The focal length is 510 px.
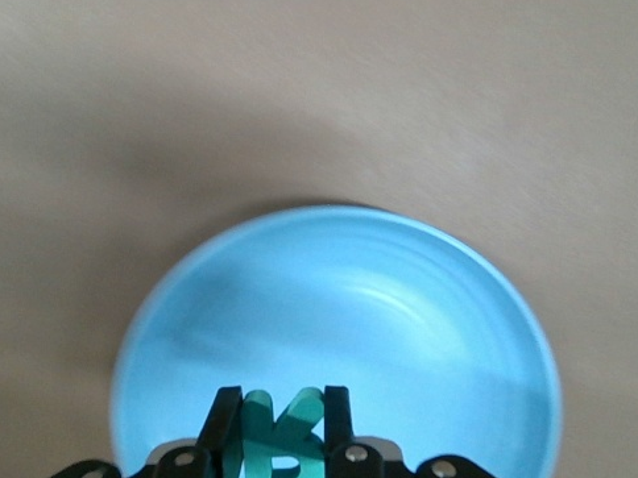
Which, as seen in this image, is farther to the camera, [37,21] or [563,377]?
[563,377]

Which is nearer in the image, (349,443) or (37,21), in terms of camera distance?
(349,443)

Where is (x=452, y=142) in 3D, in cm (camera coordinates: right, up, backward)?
(6.1, 4.4, -23.1)

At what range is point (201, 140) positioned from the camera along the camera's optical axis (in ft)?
0.751

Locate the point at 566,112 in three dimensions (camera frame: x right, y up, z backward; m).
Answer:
(0.112, 0.057, -0.229)

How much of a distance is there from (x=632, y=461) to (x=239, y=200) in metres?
0.235

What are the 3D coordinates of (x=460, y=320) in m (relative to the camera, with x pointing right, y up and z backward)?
(0.066, -0.038, -0.238)

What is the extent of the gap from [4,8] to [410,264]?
21.1cm

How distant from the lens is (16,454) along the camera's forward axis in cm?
25.4

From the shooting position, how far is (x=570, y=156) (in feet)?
0.762

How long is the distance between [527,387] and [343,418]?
0.131 m

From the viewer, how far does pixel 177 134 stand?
0.228 metres

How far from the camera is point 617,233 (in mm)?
238

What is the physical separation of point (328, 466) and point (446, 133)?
0.526 feet

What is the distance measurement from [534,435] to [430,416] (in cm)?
4.7

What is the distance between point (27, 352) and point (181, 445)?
16.1 cm

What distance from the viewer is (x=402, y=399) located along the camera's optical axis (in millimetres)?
247

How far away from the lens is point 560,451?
256 millimetres

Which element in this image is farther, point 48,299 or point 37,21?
point 48,299

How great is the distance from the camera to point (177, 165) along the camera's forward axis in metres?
0.231

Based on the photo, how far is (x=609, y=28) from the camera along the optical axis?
22.3 cm

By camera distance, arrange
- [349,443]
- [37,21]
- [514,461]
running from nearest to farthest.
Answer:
[349,443] → [37,21] → [514,461]

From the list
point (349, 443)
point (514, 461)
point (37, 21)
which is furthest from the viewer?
point (514, 461)
